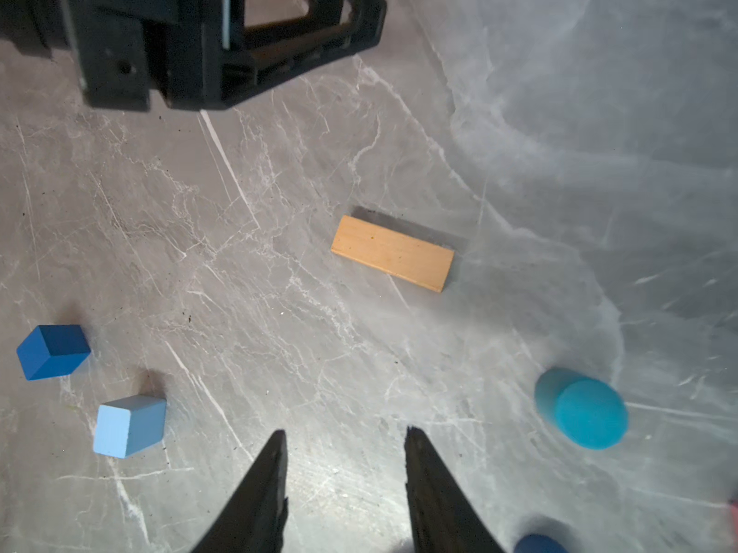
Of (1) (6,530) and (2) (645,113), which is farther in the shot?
(1) (6,530)

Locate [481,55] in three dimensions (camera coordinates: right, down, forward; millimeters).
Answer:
(76, -141, 214)

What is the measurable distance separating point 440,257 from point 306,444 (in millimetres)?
144

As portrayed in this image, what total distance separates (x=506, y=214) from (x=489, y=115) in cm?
6.4

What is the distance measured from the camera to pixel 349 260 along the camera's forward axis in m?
0.216

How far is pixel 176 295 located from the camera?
241mm

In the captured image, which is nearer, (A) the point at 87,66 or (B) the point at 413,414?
(A) the point at 87,66

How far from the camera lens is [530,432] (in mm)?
183

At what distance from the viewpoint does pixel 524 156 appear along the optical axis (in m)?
0.201

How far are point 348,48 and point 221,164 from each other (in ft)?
0.556

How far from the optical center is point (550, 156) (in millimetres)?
198

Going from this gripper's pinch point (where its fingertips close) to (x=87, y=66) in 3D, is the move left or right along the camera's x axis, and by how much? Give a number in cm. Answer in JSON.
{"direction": "left", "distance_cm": 5.2}

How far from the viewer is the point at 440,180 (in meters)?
0.210

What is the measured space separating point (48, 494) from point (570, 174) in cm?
45.6

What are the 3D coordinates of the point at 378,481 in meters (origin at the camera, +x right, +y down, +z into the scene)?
(0.005, 0.118, 0.195)

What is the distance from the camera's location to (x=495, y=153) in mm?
204

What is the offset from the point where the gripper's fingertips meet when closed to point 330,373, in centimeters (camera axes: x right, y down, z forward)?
(-1.9, 1.3, 11.4)

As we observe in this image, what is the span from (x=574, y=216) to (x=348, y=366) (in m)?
0.162

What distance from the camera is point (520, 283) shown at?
193 millimetres

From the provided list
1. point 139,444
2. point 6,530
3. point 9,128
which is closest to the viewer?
point 139,444

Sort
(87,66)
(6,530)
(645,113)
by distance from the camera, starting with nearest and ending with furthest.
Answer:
(87,66), (645,113), (6,530)

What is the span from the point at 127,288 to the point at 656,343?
36.8 centimetres

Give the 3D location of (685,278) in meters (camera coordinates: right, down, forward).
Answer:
(0.167, 0.001, 0.177)

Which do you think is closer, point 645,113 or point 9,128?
point 645,113

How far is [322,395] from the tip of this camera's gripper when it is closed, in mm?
119

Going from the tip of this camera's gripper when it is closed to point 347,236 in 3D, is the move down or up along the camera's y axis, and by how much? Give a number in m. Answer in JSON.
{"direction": "up", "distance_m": 0.073}

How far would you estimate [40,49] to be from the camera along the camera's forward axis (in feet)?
0.251
